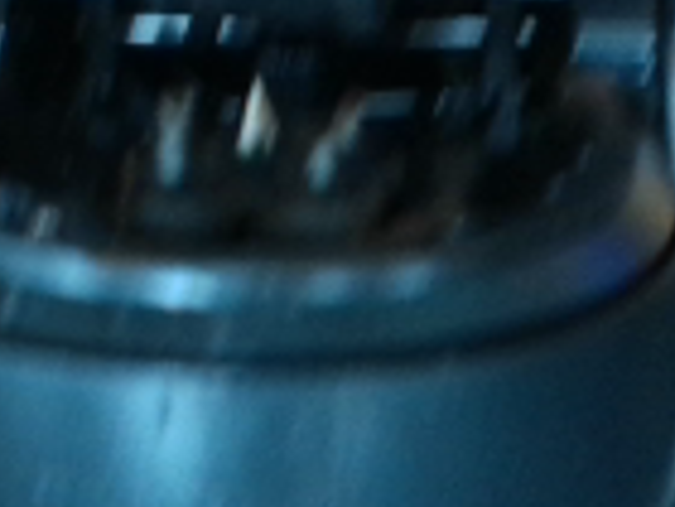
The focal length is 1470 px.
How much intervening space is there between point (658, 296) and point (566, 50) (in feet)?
0.21

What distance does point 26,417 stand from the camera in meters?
0.14

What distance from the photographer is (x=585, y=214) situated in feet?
0.52

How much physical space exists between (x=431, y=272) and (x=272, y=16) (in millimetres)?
91

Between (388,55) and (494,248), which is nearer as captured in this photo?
(494,248)

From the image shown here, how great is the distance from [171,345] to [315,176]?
0.05 metres

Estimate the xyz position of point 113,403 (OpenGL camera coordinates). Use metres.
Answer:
(-0.021, -0.014, -0.138)

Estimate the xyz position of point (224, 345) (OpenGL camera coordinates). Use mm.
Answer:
(-11, -9, -138)

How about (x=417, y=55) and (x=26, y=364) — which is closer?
(x=26, y=364)

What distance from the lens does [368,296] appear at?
0.460ft

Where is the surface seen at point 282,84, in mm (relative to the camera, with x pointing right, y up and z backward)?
(-8, 25, -219)

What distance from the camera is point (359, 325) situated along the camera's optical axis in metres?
0.14

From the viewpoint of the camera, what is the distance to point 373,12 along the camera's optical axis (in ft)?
0.73

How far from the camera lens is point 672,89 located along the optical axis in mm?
213

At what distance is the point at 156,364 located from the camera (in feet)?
0.45

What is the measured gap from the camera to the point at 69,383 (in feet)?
0.46

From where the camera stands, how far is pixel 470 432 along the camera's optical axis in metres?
0.14

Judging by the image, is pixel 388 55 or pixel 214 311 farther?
pixel 388 55

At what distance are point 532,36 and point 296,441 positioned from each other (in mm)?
106

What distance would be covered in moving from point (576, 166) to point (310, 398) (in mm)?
56
